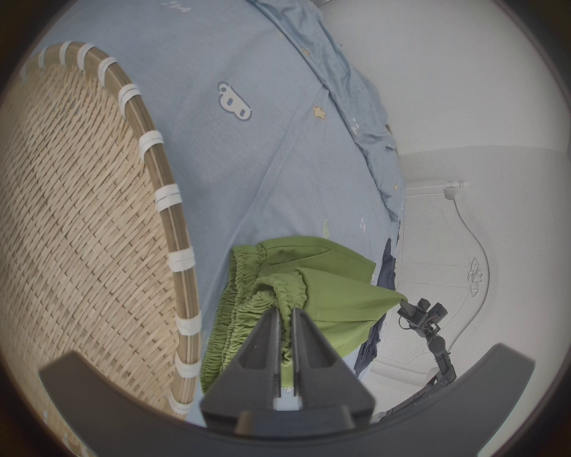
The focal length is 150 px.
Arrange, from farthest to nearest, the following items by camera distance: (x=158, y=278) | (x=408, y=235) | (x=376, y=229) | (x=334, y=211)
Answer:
1. (x=408, y=235)
2. (x=376, y=229)
3. (x=334, y=211)
4. (x=158, y=278)

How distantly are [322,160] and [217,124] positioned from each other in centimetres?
19.3

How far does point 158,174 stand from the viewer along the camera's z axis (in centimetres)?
5.0

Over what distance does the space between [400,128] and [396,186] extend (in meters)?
1.052

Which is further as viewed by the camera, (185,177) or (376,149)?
(376,149)

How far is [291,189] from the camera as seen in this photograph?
0.672 feet

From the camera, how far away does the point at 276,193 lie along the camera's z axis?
0.611 feet

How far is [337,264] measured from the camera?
269 mm

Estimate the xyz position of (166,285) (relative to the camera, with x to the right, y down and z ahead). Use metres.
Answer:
(-0.077, 0.037, 0.080)

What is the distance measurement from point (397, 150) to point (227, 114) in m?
1.809

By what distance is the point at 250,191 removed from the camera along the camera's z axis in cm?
16.0

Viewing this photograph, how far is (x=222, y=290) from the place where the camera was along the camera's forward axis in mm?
137

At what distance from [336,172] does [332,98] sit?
216 mm

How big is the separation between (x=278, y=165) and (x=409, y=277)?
1101 mm

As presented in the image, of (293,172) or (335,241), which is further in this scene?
(335,241)

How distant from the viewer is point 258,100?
0.535 ft

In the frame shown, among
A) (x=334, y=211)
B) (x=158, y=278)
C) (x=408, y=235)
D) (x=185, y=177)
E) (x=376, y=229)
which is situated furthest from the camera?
(x=408, y=235)

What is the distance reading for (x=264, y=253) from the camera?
16.0cm

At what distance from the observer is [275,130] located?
18.5 cm

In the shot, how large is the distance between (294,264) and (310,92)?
324mm

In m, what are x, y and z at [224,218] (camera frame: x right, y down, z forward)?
(-0.058, -0.010, 0.140)

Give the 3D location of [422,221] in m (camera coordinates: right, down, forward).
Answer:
(0.994, -0.052, 0.891)
